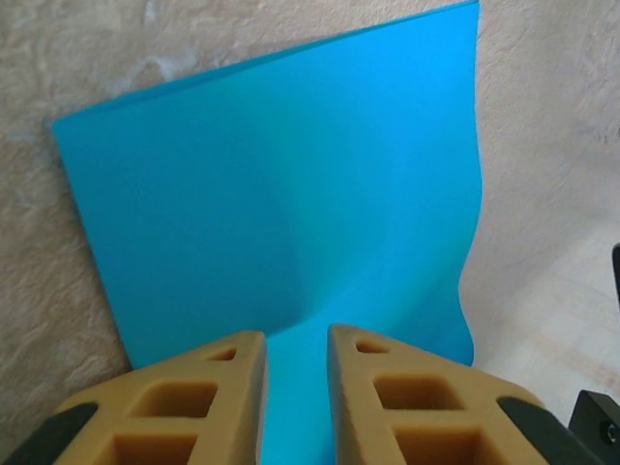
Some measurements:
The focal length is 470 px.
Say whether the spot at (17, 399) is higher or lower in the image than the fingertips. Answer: In the image, the spot at (17, 399) appears lower than the fingertips.
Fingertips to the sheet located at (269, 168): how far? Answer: Estimated at 0.038 m.
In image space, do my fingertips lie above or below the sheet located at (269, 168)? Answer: The fingertips appear below the sheet located at (269, 168) in the photo.
